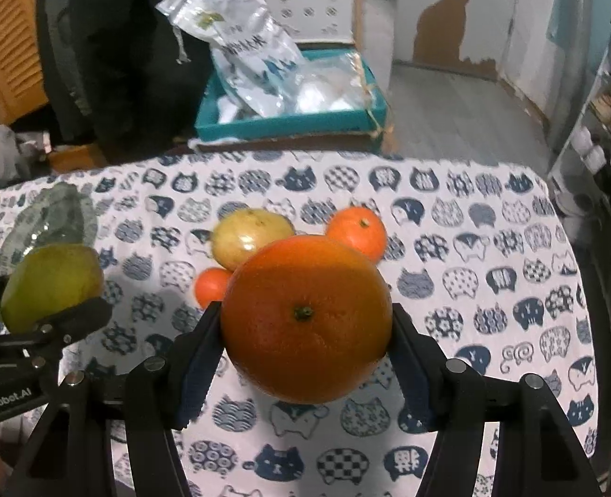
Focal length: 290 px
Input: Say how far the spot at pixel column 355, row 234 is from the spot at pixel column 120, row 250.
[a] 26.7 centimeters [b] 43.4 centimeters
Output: a
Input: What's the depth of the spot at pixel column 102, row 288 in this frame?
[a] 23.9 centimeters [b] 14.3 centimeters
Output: b
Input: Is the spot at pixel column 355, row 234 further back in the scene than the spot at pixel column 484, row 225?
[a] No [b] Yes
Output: a
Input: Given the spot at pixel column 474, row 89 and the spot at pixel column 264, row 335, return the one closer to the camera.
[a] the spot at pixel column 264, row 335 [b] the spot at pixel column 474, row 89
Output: a
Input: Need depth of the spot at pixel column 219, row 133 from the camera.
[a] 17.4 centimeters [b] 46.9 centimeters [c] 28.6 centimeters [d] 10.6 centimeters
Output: b
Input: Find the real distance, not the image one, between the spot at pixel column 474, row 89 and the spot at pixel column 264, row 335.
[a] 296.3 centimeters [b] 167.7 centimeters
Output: b
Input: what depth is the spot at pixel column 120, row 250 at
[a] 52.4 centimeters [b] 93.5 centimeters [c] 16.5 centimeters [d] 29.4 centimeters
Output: d
